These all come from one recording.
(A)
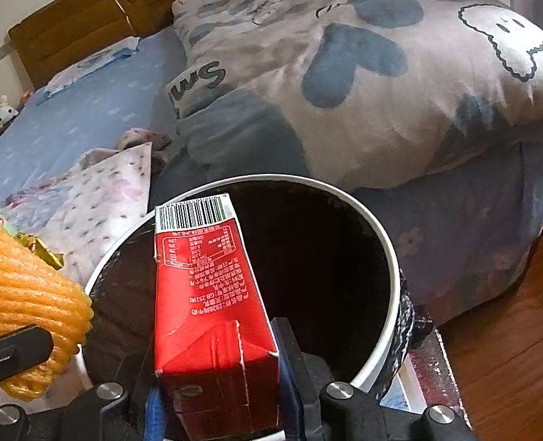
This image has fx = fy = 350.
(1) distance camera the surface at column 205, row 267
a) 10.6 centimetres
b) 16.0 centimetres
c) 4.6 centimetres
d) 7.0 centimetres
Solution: a)
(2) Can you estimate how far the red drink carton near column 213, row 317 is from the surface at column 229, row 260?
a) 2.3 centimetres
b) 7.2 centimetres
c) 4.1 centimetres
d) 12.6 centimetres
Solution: a)
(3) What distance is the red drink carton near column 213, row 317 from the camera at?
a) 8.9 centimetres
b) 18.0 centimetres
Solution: a)
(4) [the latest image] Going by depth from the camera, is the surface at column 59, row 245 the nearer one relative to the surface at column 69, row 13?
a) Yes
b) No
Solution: a)
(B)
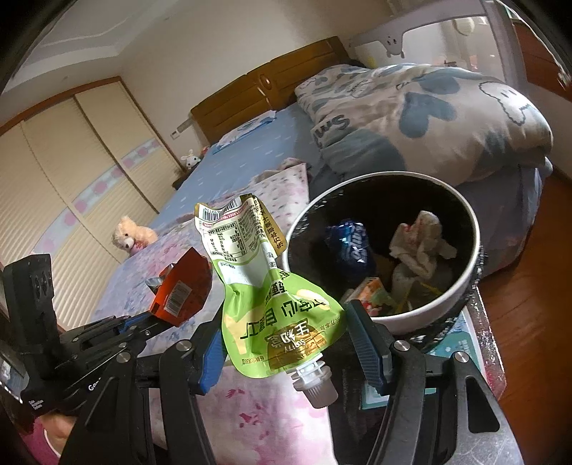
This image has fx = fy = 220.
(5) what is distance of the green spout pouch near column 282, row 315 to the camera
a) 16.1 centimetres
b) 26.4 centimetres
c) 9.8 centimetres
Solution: c)
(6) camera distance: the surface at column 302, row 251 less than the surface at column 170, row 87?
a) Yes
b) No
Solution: a)
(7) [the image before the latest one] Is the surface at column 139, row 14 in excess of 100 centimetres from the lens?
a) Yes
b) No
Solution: a)
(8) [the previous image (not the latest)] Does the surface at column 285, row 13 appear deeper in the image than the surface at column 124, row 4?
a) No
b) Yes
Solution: a)
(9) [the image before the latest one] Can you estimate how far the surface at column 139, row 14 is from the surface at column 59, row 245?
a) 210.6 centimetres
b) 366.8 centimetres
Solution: a)
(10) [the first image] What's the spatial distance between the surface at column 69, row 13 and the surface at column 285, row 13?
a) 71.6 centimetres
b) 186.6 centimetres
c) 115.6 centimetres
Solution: b)
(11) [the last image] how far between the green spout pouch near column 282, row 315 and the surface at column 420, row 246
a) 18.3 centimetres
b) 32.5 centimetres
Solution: a)
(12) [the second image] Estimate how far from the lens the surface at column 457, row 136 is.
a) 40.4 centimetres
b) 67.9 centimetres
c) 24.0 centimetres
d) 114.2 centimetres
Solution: c)
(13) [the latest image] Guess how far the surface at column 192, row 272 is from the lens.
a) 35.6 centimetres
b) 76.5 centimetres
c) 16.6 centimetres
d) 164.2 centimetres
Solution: c)
